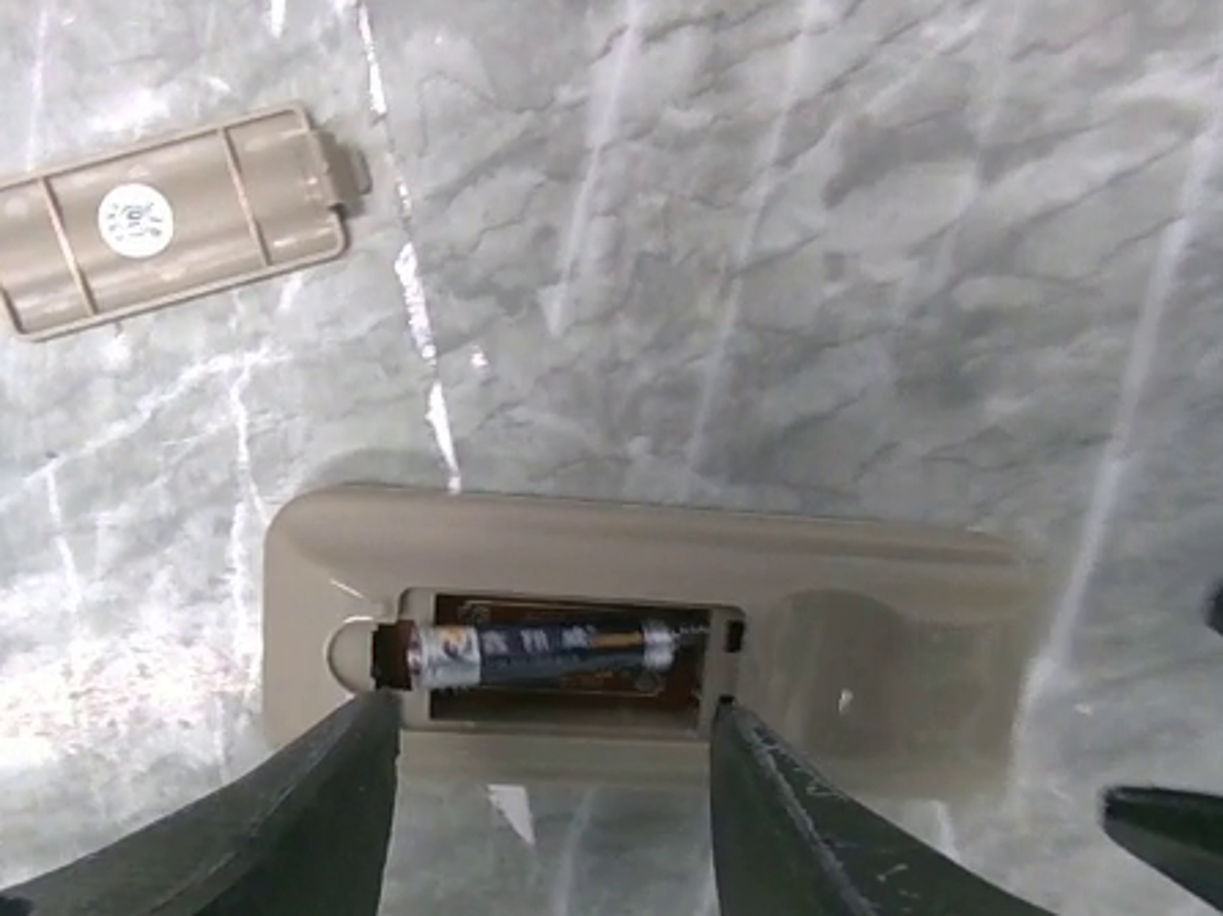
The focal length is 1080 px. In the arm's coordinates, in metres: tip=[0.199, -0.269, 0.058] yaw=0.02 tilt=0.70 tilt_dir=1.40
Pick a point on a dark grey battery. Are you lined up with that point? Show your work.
Dark grey battery: at (445, 656)
Going straight down, the gripper lands at: (538, 677)
Error right in the picture ≈ -0.015 m
Error up in the picture ≈ 0.004 m
Picture right, in the arm's axes = (cos(yaw), sin(yaw)) = (cos(0.02), sin(0.02)) = (1.000, 0.020)
Picture up, in the arm's axes = (-sin(yaw), cos(yaw)) = (-0.020, 1.000)
Move = error right × picture right + error up × picture up = -0.015 × (1.000, 0.020) + 0.004 × (-0.020, 1.000) = (-0.015, 0.004) m
Goal = tip + move = (0.199, -0.269) + (-0.015, 0.004) = (0.184, -0.265) m
Distance to move = √((-0.015)² + 0.004²) = 0.016 m
Lined up (within 0.02 m)? 0.016 < 0.02, so yes
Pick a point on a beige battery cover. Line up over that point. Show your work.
Beige battery cover: at (212, 207)
Going straight down, the gripper lands at: (538, 677)
Error right in the picture ≈ -0.051 m
Error up in the picture ≈ 0.074 m
Picture right, in the arm's axes = (cos(yaw), sin(yaw)) = (cos(0.02), sin(0.02)) = (1.000, 0.020)
Picture up, in the arm's axes = (-sin(yaw), cos(yaw)) = (-0.020, 1.000)
Move = error right × picture right + error up × picture up = -0.051 × (1.000, 0.020) + 0.074 × (-0.020, 1.000) = (-0.052, 0.073) m
Goal = tip + move = (0.199, -0.269) + (-0.052, 0.073) = (0.147, -0.196) m
Distance to move = √((-0.052)² + 0.073²) = 0.090 m
Lined up to begin with (within 0.02 m)? 0.090 ≥ 0.02, so no
